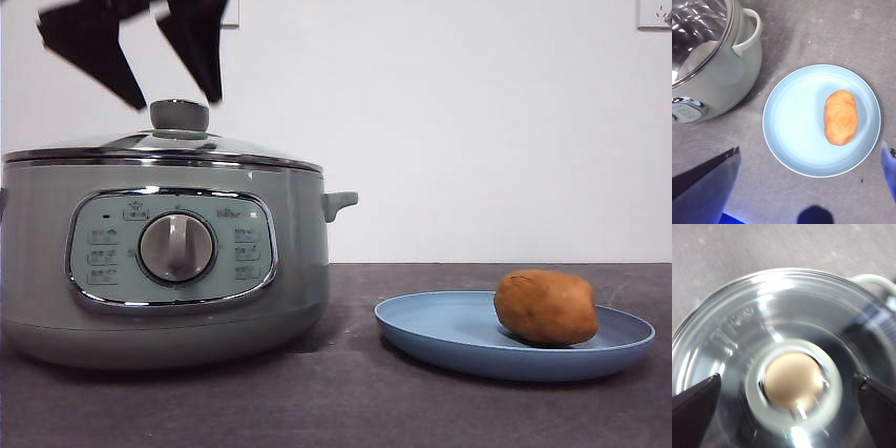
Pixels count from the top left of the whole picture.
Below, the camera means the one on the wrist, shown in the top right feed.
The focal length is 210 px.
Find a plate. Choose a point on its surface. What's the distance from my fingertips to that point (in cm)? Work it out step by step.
Where the fingertips would meet: pixel (811, 152), depth ≈ 13.4 cm
Plate: pixel (794, 121), depth ≈ 38.1 cm
Ahead = object depth - fingertip depth = 38.1 - 13.4 = 24.7 cm
Right of the fingertips ≈ -3.2 cm
Down from the fingertips ≈ -0.7 cm
Total distance = √(ahead² + right² + down²) = √(24.7² + (-3.2)² + (-0.7)²) = 24.9 cm
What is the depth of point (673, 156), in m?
0.391
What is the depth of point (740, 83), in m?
0.356
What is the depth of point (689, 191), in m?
0.064
